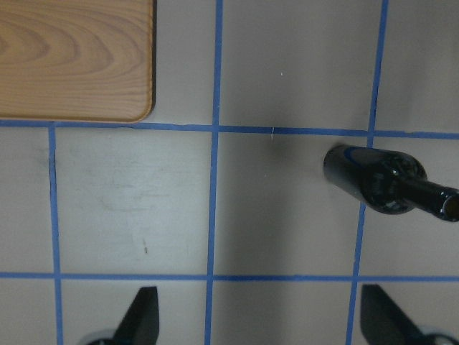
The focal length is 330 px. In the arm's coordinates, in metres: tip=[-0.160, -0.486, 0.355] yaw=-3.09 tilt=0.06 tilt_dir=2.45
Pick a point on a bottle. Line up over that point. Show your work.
Bottle: at (388, 180)
Where the gripper would land: (229, 177)
Error right in the picture ≈ 0.162 m
Error up in the picture ≈ 0.022 m
Picture right, in the arm's axes = (cos(yaw), sin(yaw)) = (cos(-3.09), sin(-3.09)) = (-0.999, -0.052)
Picture up, in the arm's axes = (-sin(yaw), cos(yaw)) = (0.052, -0.999)
Move = error right × picture right + error up × picture up = 0.162 × (-0.999, -0.052) + 0.022 × (0.052, -0.999) = (-0.161, -0.030) m
Target = tip + move = (-0.160, -0.486) + (-0.161, -0.030) = (-0.321, -0.516) m
Length of the move = √((-0.161)² + (-0.030)²) = 0.164 m
Lined up to begin with (within 0.02 m)? 0.164 ≥ 0.02, so no
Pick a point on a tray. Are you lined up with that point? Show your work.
Tray: at (77, 57)
Where the gripper would land: (229, 177)
Error right in the picture ≈ -0.215 m
Error up in the picture ≈ 0.176 m
Picture right, in the arm's axes = (cos(yaw), sin(yaw)) = (cos(-3.09), sin(-3.09)) = (-0.999, -0.052)
Picture up, in the arm's axes = (-sin(yaw), cos(yaw)) = (0.052, -0.999)
Move = error right × picture right + error up × picture up = -0.215 × (-0.999, -0.052) + 0.176 × (0.052, -0.999) = (0.224, -0.165) m
Target = tip + move = (-0.160, -0.486) + (0.224, -0.165) = (0.064, -0.651) m
Length of the move = √(0.224² + (-0.165)²) = 0.278 m
Lined up (within 0.02 m)? 0.278 ≥ 0.02, so no
